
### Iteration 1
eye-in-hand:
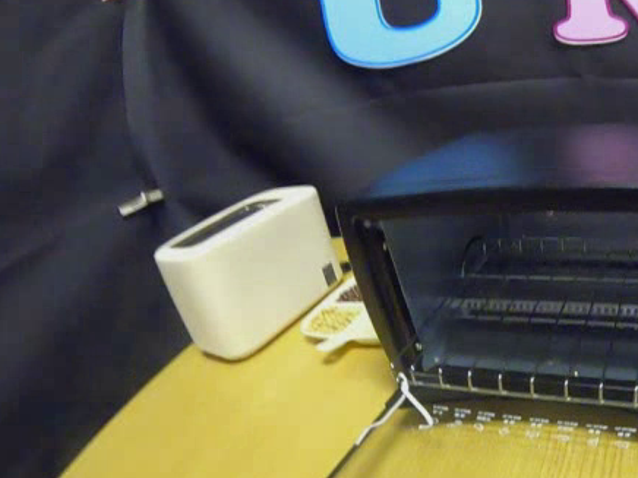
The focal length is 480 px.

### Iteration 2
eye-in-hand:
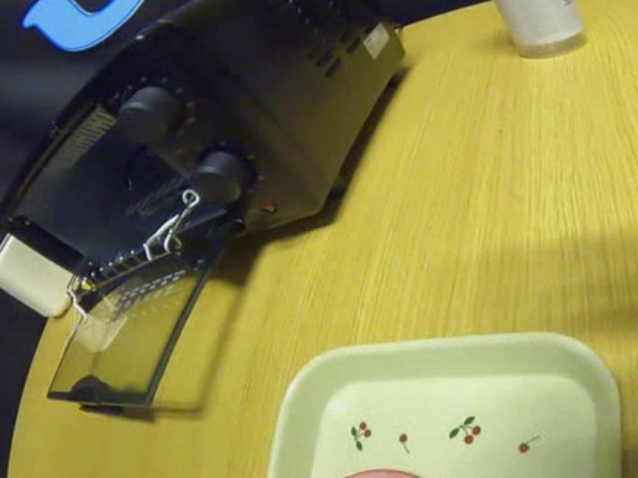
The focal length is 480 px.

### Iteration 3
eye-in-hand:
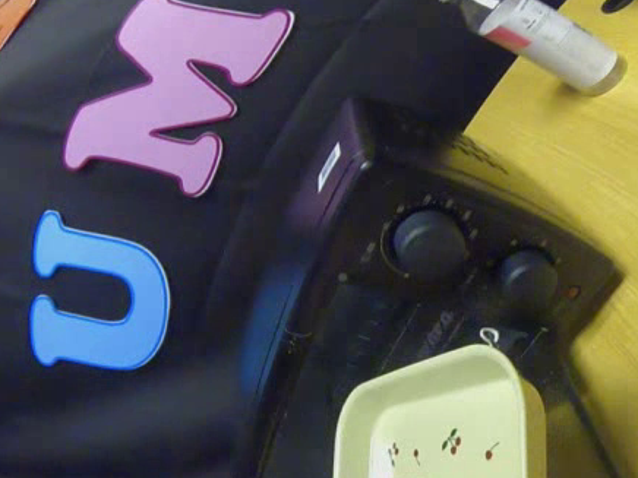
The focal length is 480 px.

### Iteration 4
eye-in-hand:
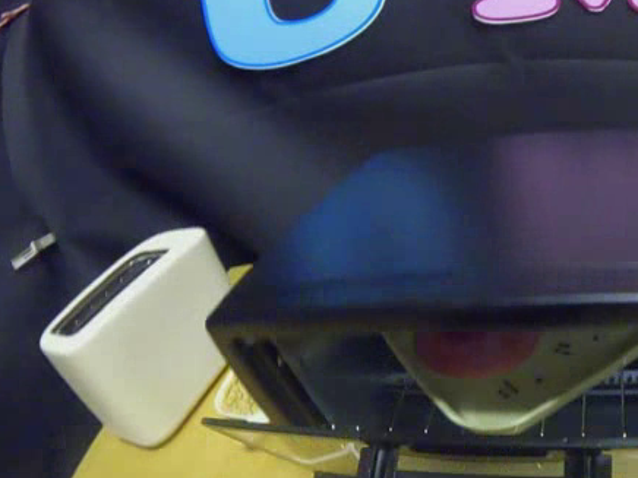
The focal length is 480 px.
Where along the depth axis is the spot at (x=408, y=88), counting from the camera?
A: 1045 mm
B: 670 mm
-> B
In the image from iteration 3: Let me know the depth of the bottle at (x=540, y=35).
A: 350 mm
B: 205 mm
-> A
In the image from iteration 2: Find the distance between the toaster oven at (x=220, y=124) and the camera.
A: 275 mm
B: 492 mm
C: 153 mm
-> A
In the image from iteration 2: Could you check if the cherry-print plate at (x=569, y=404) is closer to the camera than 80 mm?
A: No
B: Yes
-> A
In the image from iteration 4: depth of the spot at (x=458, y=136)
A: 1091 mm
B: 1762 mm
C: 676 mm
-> C
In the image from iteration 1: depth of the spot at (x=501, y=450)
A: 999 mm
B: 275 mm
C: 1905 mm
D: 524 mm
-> B
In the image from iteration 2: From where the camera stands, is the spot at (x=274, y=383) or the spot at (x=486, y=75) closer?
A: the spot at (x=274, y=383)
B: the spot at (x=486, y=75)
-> A
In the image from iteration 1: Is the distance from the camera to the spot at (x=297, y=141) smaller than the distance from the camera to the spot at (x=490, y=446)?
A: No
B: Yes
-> A
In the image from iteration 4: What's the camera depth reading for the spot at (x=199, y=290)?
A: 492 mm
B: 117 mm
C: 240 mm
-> A
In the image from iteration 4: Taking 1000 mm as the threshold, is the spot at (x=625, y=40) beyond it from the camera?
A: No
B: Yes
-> A
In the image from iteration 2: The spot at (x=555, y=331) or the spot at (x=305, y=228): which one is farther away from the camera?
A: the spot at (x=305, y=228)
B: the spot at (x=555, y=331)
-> A
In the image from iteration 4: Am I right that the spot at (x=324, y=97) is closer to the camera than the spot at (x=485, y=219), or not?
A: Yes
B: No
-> B
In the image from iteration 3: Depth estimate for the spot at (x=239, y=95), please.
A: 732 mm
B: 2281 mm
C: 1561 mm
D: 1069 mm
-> A
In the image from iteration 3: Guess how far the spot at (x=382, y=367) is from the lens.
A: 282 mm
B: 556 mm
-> A
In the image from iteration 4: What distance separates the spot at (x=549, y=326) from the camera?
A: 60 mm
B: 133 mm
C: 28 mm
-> B
